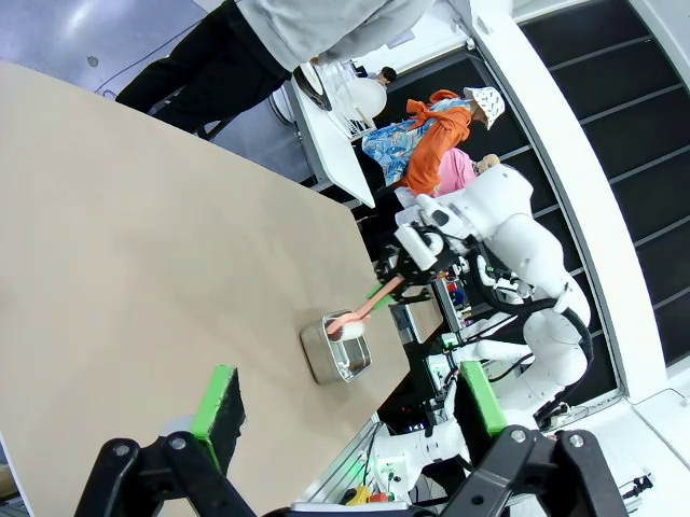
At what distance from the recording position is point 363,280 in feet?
3.788

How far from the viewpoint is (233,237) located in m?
0.611

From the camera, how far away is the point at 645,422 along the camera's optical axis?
262.5cm

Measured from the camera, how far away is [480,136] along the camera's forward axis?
3.837m

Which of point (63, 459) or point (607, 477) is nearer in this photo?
point (607, 477)

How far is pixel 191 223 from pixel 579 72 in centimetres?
425.3

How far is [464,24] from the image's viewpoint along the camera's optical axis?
11.589 feet

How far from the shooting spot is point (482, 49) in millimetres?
3577

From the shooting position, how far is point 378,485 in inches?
39.75

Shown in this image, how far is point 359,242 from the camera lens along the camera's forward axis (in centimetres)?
127.7

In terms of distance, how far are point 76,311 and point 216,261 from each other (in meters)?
0.254

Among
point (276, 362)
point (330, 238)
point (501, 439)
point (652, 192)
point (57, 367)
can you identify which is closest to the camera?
point (501, 439)

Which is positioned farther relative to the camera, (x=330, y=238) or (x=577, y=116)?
(x=577, y=116)

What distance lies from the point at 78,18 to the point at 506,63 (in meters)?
3.802

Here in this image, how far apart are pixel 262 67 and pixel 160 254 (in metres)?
0.931

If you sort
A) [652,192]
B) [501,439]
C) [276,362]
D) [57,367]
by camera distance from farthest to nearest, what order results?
[652,192] > [276,362] > [57,367] > [501,439]

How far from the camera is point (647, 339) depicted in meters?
3.126

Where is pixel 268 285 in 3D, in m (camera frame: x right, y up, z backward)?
(-0.128, -0.037, -0.657)

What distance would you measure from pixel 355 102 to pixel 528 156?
270.2 centimetres

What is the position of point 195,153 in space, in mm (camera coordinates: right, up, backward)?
(-243, 181, -592)

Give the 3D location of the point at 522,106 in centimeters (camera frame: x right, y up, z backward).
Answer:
(181.1, 161.1, -348.4)

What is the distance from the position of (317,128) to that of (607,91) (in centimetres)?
353.2

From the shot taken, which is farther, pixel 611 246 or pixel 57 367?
pixel 611 246
